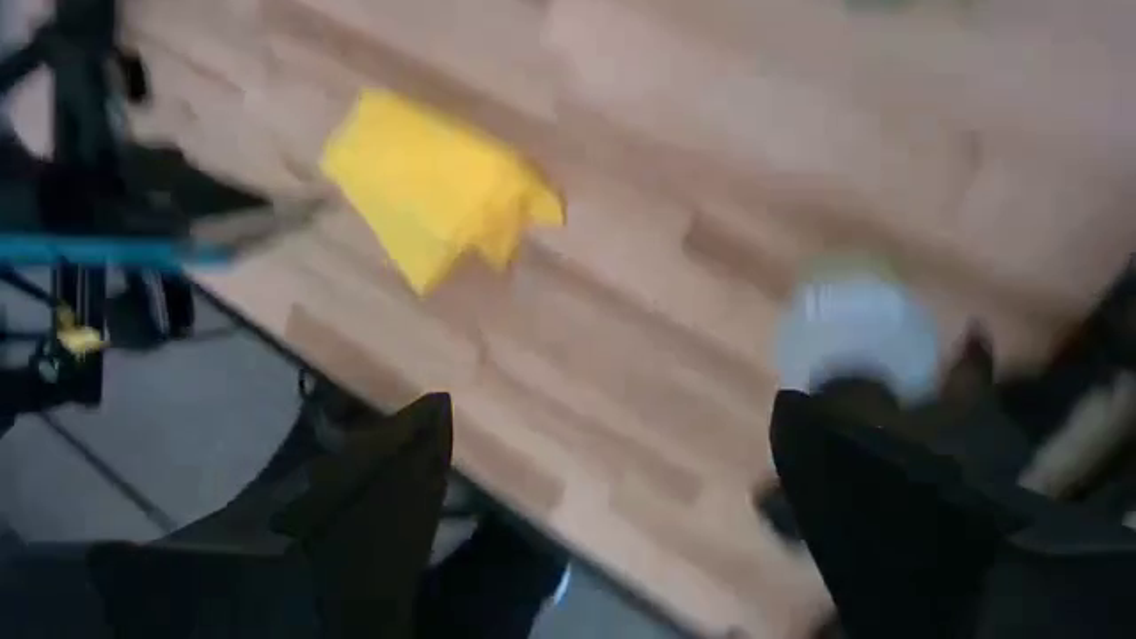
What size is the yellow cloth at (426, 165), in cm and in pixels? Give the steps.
Actual size ≈ 18.2 cm
Edges: (369, 91), (504, 267)
Size in pixels = sqrt((504 - 369)^2 + (267 - 91)^2) = 222 px
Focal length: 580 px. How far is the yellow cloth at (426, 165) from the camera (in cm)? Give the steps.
Distance = focal length * actual size / size in pixels = 580 * 18.2 / 222 = 47.5 cm
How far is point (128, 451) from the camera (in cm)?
245.4
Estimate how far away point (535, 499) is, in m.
0.51
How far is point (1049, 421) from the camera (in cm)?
31.6
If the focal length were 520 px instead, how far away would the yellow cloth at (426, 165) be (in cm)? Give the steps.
Distance = focal length * actual size / size in pixels = 520 * 18.2 / 222 = 42.6 cm
